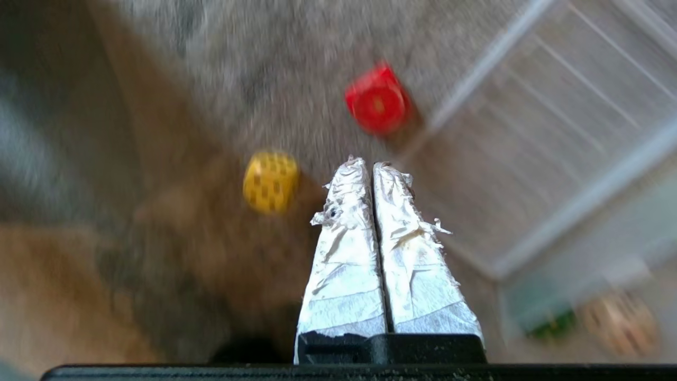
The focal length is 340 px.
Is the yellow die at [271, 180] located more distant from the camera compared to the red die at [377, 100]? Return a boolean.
true
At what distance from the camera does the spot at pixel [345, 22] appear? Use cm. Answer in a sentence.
The spot at pixel [345, 22] appears at a camera distance of 32.9 centimeters.
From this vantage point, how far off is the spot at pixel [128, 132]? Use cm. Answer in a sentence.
The spot at pixel [128, 132] has a depth from the camera of 42.3 centimeters.
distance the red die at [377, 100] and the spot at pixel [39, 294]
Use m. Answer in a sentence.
The distance of the red die at [377, 100] from the spot at pixel [39, 294] is about 0.676 meters.
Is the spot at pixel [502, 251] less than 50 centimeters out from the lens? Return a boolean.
true
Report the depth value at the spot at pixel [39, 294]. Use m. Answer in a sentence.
The range from the camera to the spot at pixel [39, 294] is 0.589 meters.
